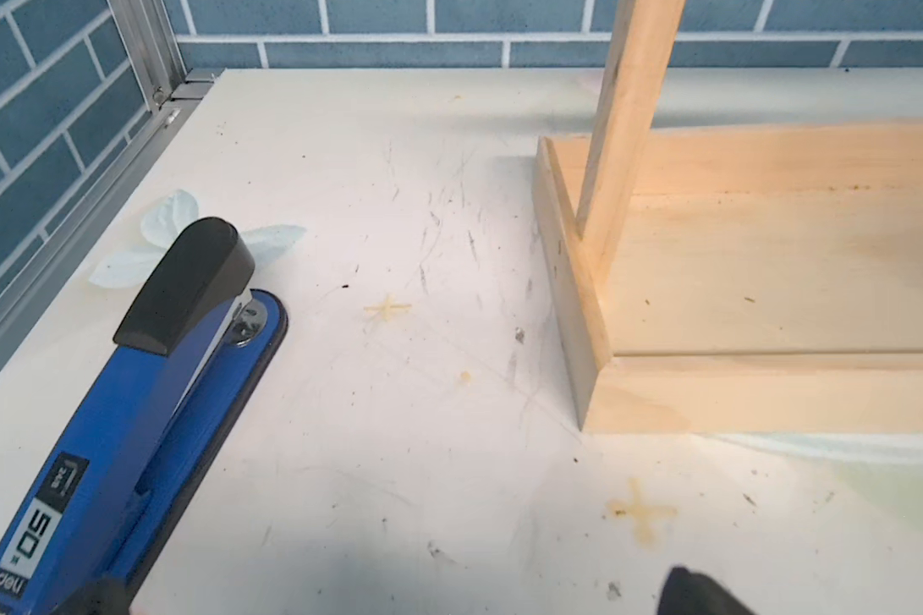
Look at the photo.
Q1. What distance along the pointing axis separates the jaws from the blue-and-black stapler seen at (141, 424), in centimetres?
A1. About 8.9 centimetres.

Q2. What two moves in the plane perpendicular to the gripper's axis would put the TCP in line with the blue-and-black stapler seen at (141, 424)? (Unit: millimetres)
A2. 86 millimetres left, then 46 millimetres down.

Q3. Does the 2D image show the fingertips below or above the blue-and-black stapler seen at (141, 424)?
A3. Below.

